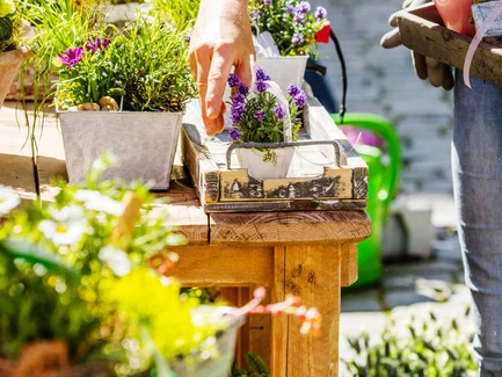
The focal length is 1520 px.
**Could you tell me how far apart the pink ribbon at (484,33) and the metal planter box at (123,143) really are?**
I'd say 0.49 metres.

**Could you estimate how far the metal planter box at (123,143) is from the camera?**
It's roughly 1.88 metres from the lens.

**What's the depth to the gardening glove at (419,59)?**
Around 2.23 metres.

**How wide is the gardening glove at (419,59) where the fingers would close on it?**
0.10 metres or so.

